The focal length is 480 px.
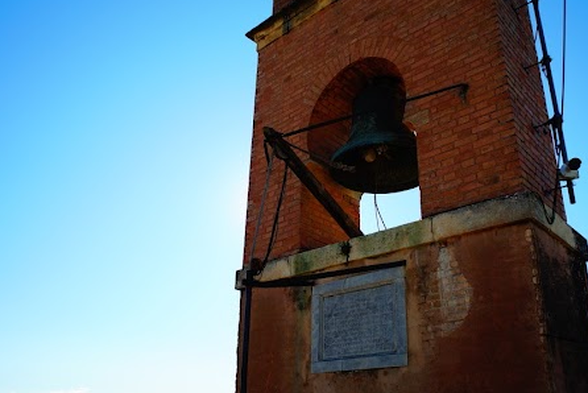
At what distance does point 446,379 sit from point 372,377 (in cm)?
69

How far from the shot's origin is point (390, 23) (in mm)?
5387

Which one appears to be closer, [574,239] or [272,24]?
[574,239]

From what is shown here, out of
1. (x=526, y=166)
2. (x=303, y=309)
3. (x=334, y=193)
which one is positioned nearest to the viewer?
(x=526, y=166)

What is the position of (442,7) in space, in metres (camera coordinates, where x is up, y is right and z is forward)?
(1.94, 1.55, 4.91)

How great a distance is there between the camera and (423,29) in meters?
4.98

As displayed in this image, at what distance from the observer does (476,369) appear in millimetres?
3406

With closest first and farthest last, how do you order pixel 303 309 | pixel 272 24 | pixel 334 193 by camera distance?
pixel 303 309, pixel 334 193, pixel 272 24

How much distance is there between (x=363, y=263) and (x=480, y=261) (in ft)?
3.74

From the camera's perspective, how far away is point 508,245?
3.52 metres

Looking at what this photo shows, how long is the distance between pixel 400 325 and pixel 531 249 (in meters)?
1.24

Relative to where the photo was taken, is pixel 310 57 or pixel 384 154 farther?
pixel 310 57

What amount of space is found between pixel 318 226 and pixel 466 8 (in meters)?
2.73

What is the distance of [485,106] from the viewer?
163 inches

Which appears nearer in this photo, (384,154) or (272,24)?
(384,154)

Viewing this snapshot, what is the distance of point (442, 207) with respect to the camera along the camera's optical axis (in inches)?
161

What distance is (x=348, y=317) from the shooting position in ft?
14.3

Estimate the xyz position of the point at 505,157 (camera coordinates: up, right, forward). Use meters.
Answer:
(0.33, 1.77, 3.84)

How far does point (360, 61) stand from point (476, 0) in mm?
1467

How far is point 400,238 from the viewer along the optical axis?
4.20 m

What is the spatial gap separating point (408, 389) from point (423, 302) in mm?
706

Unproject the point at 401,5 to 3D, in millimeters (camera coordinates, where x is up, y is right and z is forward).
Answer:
(2104, 1228, 5351)

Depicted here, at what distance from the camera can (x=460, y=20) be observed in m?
4.66
